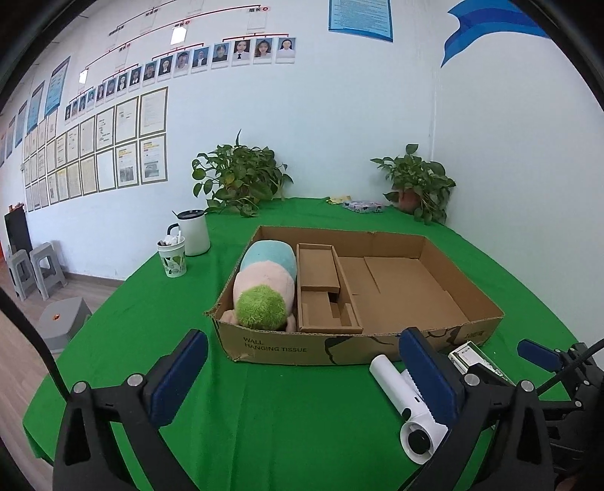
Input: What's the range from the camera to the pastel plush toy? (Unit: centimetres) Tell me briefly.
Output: Roughly 32.9 cm.
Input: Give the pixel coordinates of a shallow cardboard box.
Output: (x=286, y=349)
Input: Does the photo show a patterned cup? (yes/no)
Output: yes
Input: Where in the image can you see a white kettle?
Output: (x=194, y=232)
